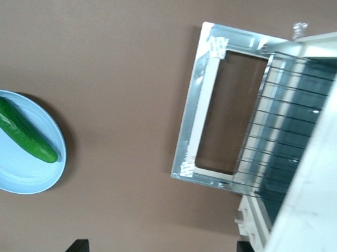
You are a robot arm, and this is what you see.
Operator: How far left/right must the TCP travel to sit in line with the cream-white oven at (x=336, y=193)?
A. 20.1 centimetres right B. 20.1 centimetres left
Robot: A
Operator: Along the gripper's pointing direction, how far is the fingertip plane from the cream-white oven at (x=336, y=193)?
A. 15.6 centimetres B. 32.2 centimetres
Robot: A
